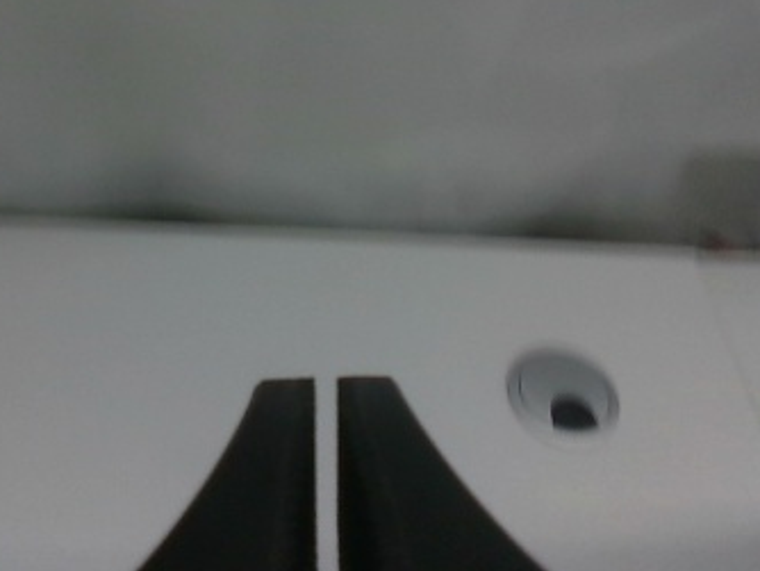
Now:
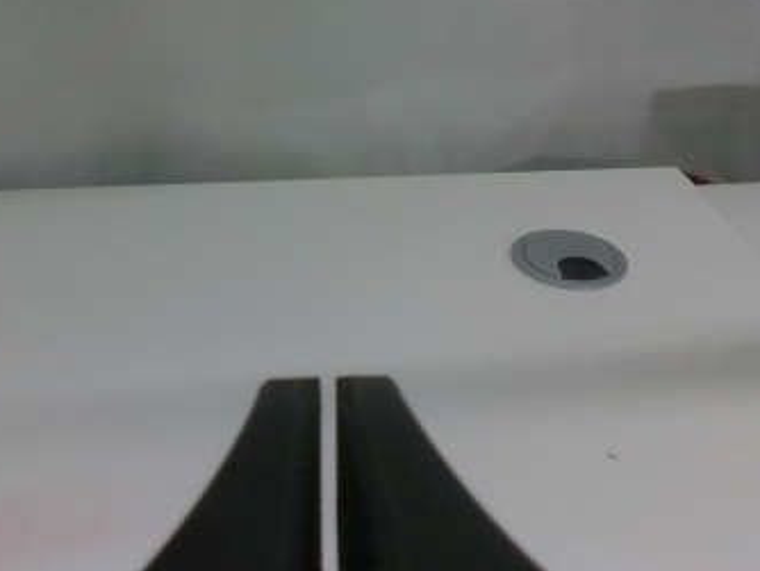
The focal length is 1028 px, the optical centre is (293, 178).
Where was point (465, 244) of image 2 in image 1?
[458, 356]
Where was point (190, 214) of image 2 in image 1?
[189, 289]
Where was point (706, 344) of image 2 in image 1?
[671, 525]
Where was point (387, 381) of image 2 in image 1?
on the gripper
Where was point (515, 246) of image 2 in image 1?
[512, 370]
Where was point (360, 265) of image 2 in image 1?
hidden
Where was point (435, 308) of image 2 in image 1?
hidden
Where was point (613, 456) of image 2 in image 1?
out of view
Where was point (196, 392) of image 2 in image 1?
hidden
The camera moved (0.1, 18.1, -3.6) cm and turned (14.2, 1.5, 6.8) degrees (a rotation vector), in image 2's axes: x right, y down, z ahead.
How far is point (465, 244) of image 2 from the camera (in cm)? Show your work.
In image 1: (458, 356)
Lens distortion: small
Without the rotation = (458, 356) rotated by (-14.2, -1.5, -6.8) degrees = (479, 613)
Shift in y = 613 - 244 = 369 px
Pixels from centre = 613 - 178 = 435 px
Depth = (focal length · move down - pixels from centre · move ahead) / shift = (1028 · 18.1 - 435 · (-3.6)) / 369 = (18606.8 - (-1566)) / 369 = 20172.8 / 369 = 54.7 cm
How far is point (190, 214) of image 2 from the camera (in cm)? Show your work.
In image 1: (189, 289)
Lens distortion: small
Without the rotation = (189, 289) rotated by (-14.2, -1.5, -6.8) degrees = (185, 574)
Shift in y = 574 - 214 = 360 px
Pixels from centre = 574 - 178 = 396 px
Depth = (focal length · move down - pixels from centre · move ahead) / shift = (1028 · 18.1 - 396 · (-3.6)) / 360 = (18606.8 - (-1425.6)) / 360 = 20032.4 / 360 = 55.6 cm
